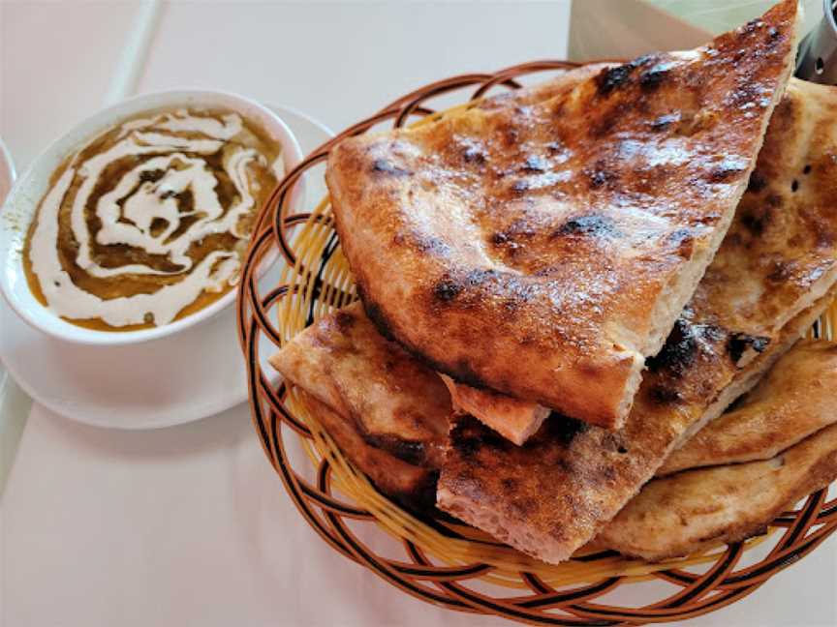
1. What does the creamy white swirl measure across? A rough figure will do.
My estimate is 100 millimetres.
2. Depth estimate for the creamy white swirl, please. A rough figure will do.
It's roughly 426 millimetres from the lens.
